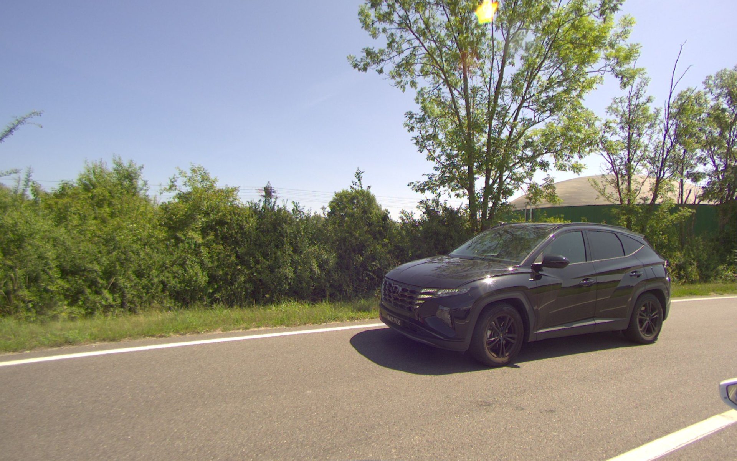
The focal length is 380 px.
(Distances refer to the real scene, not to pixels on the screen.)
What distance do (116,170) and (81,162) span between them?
1.05m

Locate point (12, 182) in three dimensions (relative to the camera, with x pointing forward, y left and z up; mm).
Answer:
(6442, 6114, 833)

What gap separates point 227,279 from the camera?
774 centimetres

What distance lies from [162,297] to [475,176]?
27.3 ft

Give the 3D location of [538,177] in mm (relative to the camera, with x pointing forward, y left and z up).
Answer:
(11724, -5185, 1665)

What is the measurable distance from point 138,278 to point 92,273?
680mm

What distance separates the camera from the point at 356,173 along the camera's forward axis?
9768mm

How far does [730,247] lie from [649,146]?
240 inches

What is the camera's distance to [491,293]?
4.24m

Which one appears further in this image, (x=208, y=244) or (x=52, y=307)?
(x=208, y=244)

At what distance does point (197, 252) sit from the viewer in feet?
26.2

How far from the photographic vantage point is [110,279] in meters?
6.61

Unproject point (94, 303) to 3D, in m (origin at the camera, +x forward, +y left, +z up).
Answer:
(6.33, 4.63, -1.12)

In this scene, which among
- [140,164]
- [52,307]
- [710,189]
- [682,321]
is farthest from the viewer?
[710,189]

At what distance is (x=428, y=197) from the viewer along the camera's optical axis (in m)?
10.4

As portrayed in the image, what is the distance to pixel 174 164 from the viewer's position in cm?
816

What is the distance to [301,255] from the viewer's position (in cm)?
821

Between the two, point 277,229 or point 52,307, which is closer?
point 52,307

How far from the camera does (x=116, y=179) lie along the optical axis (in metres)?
11.8

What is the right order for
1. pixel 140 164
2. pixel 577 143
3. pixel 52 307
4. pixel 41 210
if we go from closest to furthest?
pixel 52 307 → pixel 41 210 → pixel 577 143 → pixel 140 164

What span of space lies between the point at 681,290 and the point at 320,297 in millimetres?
9520

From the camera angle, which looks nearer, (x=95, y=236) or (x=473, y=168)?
(x=95, y=236)

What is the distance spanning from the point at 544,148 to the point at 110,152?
1331 centimetres
